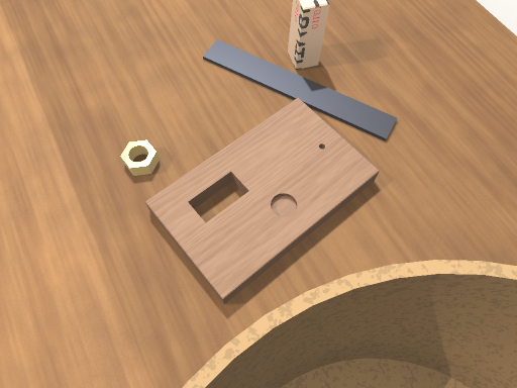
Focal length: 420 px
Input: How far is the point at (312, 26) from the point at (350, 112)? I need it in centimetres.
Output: 6.2
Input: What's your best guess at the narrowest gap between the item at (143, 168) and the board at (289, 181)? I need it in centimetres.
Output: 2.1
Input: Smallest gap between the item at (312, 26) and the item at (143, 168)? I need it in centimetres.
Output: 12.0
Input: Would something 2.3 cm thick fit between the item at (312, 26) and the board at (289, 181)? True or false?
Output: True.
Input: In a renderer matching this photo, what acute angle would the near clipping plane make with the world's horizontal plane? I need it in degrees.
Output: 27
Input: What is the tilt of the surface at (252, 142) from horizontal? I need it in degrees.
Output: 0
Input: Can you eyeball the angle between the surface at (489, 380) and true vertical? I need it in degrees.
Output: 10
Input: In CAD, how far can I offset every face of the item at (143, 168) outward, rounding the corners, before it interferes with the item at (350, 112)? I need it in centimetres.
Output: 8.4
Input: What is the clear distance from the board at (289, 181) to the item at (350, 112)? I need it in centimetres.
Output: 0.6
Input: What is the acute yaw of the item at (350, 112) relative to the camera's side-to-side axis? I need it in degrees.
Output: 30
